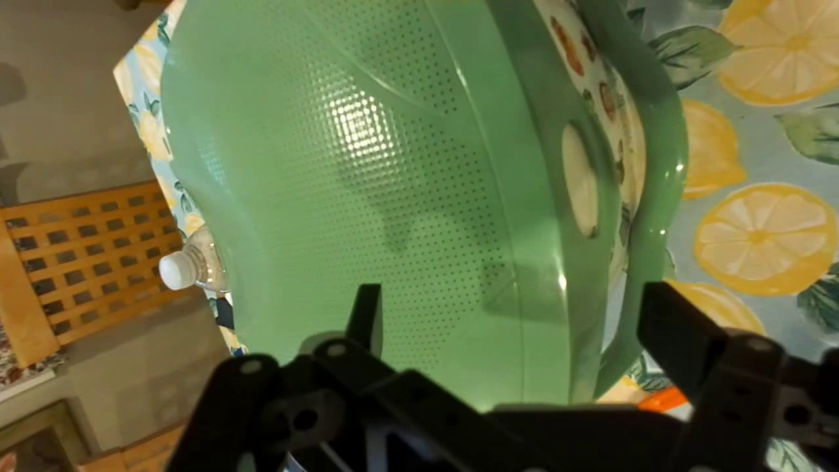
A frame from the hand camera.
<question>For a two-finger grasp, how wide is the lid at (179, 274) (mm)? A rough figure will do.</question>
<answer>26</answer>
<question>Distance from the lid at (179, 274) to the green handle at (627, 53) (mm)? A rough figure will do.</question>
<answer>342</answer>
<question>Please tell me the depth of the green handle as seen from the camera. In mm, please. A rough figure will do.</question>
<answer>258</answer>
